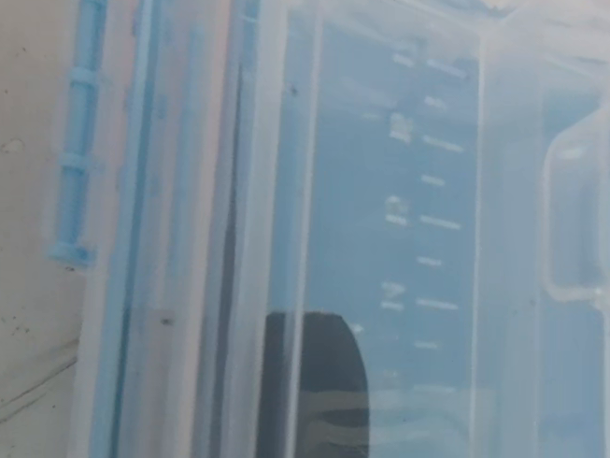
(1) I'd like the distance from the camera to point (62, 342). [centimetres] Just the number.
Solution: 18.1
(2) Depth to point (7, 437), please. [centimetres] Just the number.
Solution: 17.0
(3) Tell me the distance from the camera to point (8, 321). [centimetres] Just the number.
Solution: 17.7
